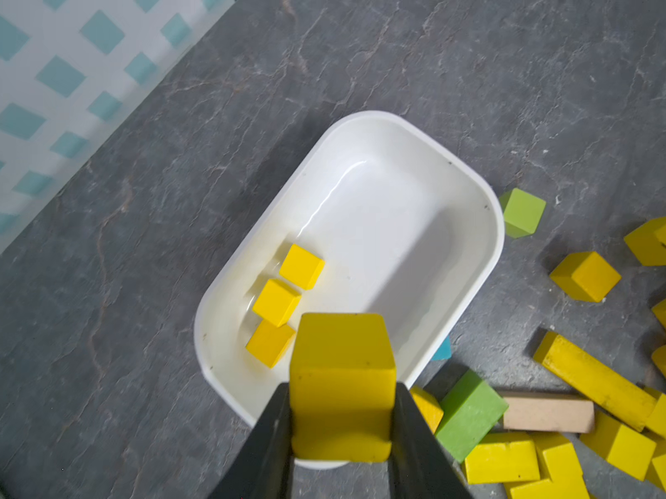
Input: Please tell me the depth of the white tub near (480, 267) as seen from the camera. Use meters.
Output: 0.205 meters.
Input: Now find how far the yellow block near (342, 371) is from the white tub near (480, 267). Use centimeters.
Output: 16.8 centimeters.
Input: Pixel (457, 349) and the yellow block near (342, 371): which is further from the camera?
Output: Pixel (457, 349).
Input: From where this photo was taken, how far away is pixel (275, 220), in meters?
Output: 0.237 meters.
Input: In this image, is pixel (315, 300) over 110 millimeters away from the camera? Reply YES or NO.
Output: YES.
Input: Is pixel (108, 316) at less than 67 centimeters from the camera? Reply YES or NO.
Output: YES.
